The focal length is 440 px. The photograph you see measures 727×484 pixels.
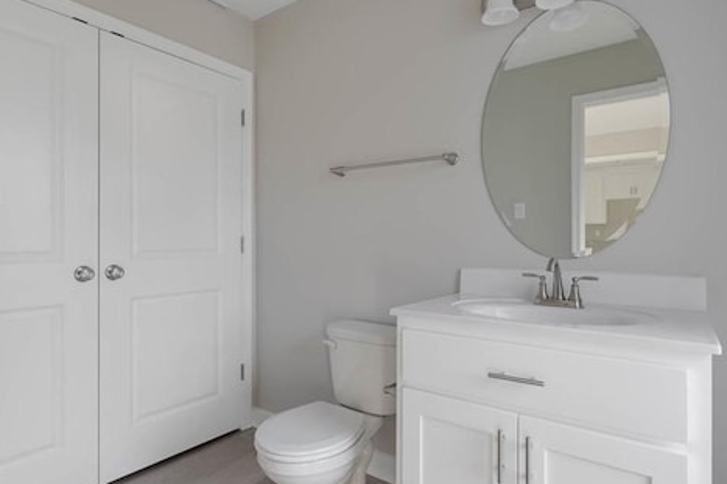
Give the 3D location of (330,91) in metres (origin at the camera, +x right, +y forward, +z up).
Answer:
(-0.15, 2.16, 0.72)

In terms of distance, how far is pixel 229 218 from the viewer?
2.36 m

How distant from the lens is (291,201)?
91.1 inches

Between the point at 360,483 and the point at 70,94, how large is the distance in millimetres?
1908

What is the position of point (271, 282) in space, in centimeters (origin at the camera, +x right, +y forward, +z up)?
(-50, 241, -23)

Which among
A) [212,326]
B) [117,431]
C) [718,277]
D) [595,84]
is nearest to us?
[718,277]

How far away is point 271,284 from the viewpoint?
2.40m

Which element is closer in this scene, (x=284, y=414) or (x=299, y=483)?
(x=299, y=483)

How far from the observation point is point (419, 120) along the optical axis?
185 centimetres

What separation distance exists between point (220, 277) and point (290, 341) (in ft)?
1.63

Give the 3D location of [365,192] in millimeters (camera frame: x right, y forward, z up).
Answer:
(9, 2015, 221)

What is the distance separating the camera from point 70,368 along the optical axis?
1777 millimetres

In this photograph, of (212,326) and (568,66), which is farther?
(212,326)

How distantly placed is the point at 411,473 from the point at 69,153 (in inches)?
68.6

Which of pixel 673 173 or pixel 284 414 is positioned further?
pixel 284 414

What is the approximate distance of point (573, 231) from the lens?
1488 millimetres

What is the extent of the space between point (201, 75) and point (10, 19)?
77 cm

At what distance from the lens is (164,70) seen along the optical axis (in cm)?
210

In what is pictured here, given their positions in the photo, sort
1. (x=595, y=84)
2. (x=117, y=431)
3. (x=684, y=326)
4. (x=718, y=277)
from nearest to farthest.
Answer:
(x=684, y=326) → (x=718, y=277) → (x=595, y=84) → (x=117, y=431)

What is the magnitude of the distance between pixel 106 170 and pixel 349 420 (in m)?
1.44

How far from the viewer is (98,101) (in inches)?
73.9

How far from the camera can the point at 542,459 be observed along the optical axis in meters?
1.04

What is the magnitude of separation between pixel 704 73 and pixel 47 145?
7.36 ft
